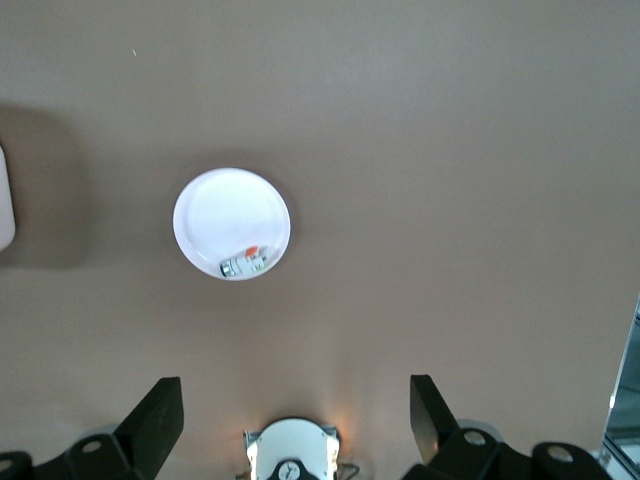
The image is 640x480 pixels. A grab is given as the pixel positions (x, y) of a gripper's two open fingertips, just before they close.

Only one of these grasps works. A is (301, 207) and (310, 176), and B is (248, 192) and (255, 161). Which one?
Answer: B

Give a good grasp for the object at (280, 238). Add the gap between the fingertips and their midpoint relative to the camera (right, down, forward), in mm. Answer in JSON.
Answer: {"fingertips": [[237, 285], [241, 236]], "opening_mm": 88, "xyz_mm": [-139, 33, 647]}

